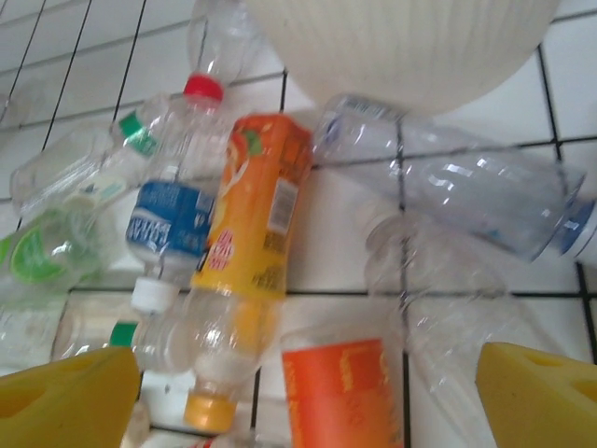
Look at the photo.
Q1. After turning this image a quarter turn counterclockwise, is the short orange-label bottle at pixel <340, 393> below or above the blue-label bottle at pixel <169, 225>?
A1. above

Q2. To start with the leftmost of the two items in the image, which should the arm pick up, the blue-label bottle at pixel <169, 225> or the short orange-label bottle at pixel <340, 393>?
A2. the blue-label bottle

